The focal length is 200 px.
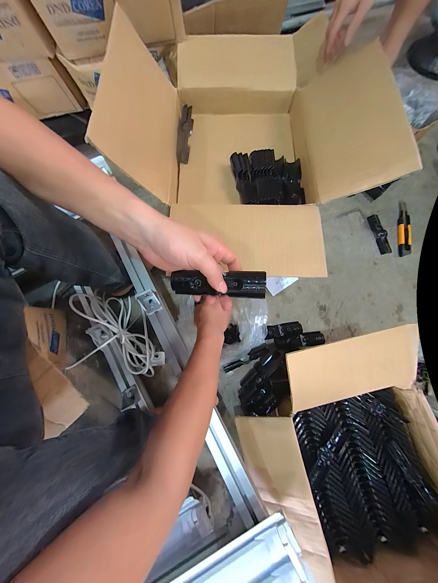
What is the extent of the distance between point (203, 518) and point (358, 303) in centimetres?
64.9

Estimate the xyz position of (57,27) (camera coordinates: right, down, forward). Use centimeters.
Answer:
(-33.0, -54.1, 41.1)

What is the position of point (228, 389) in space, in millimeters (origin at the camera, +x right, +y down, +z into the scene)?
(25, 266, 543)

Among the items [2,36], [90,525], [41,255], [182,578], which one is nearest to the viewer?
[90,525]

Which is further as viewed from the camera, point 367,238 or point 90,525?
point 367,238

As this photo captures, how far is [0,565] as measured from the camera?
0.12 metres

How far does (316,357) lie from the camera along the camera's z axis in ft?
1.22

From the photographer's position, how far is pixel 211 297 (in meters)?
0.29

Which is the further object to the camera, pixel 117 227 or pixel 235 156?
pixel 235 156

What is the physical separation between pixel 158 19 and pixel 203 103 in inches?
6.29

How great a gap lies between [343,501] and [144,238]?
643 mm

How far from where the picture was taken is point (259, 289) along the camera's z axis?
26.8 centimetres

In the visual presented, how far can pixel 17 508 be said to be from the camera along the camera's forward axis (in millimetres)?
145

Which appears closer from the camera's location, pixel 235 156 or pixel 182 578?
pixel 182 578

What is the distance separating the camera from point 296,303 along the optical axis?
0.59 metres

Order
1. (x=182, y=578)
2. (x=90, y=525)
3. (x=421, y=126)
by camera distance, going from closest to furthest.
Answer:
(x=90, y=525) → (x=182, y=578) → (x=421, y=126)

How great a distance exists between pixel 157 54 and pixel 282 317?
725 millimetres

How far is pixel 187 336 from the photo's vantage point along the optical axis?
0.52 metres

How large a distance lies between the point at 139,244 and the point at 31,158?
0.13 meters

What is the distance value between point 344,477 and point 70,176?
2.312 ft

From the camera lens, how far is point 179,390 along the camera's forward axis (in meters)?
0.29

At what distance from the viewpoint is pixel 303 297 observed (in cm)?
59.8

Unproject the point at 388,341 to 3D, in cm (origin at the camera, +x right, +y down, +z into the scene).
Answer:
(32.5, 9.6, 38.5)
